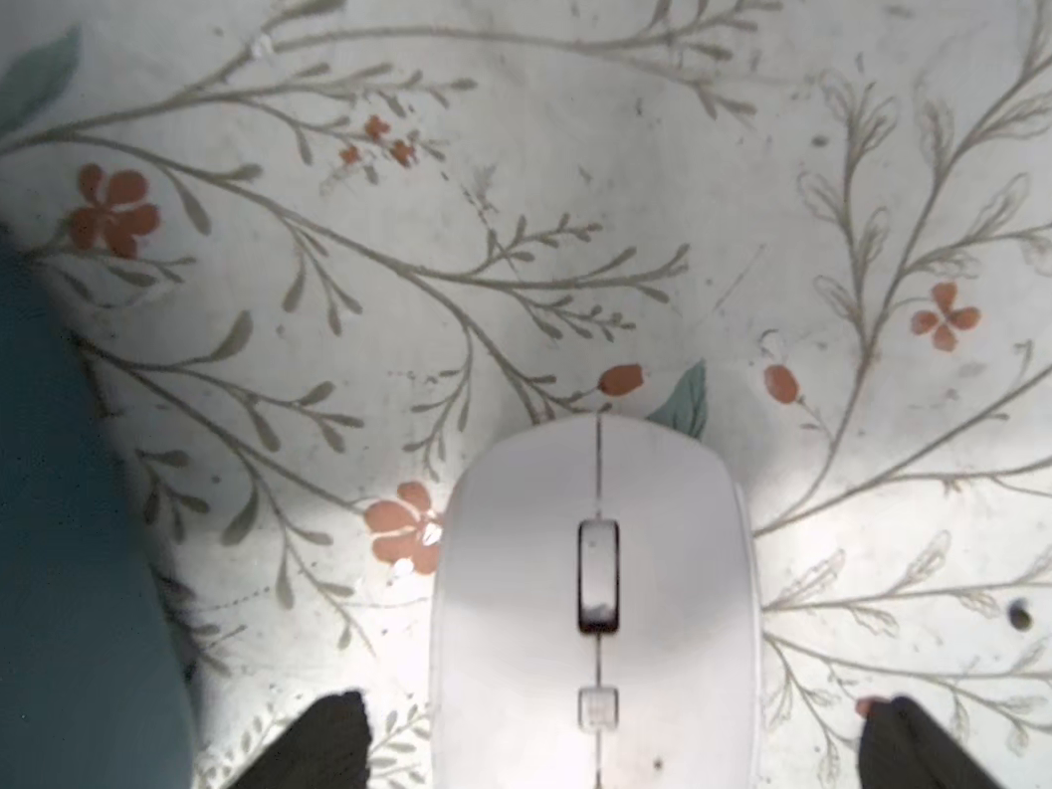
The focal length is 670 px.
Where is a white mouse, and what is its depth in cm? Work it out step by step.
Position in the image: (595, 592)
Opposite edges: (432, 683), (757, 683)
Size in the image = 757 - 432 = 325 px
Physical size ~ 5.5 cm
Distance from the camera = focal length * physical size / size in the image = 670 * 5.5 / 325 = 11.3 cm
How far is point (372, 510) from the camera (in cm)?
13.2
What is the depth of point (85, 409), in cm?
11.5
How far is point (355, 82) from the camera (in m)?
0.116
